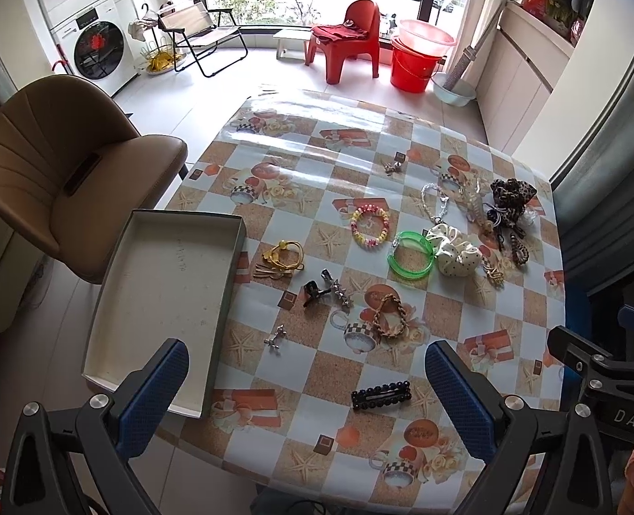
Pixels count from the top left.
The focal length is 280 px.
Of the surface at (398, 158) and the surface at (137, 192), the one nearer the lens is the surface at (398, 158).
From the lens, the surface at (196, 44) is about 1404 mm away.
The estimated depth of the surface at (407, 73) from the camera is 1429 mm.
